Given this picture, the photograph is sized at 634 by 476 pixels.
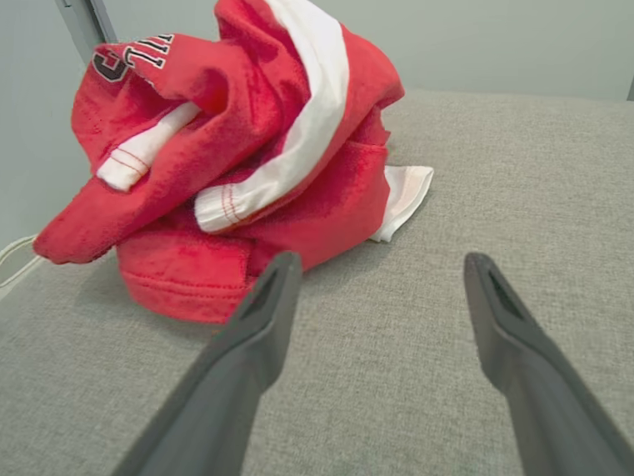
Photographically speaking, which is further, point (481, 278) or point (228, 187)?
point (228, 187)

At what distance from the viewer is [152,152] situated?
0.21 m

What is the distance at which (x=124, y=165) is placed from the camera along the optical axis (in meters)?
0.20

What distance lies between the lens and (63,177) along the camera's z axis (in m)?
0.74

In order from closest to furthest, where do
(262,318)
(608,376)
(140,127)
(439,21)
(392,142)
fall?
(262,318) < (608,376) < (140,127) < (392,142) < (439,21)

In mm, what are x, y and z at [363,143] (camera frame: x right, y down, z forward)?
(24, -49, 209)

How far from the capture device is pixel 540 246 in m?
0.21

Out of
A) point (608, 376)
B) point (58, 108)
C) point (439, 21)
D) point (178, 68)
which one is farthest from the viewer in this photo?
point (58, 108)

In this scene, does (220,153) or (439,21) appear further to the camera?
(439,21)

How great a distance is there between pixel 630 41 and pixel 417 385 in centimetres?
66.8

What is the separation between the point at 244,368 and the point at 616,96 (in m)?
0.76

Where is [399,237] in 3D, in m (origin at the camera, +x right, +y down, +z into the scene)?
(0.049, 0.000, 0.239)

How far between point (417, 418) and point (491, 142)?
0.23 metres

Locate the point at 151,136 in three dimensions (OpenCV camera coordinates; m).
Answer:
(-0.081, -0.050, 0.212)

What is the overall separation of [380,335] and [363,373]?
21 mm

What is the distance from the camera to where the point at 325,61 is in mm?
180

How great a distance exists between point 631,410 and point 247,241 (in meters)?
0.18

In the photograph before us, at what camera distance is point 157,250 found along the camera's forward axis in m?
0.20

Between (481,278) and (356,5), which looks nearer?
(481,278)

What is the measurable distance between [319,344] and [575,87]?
2.152 feet

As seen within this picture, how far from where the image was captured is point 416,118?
36.0 centimetres

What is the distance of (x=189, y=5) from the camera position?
2.495ft

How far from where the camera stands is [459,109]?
0.37m
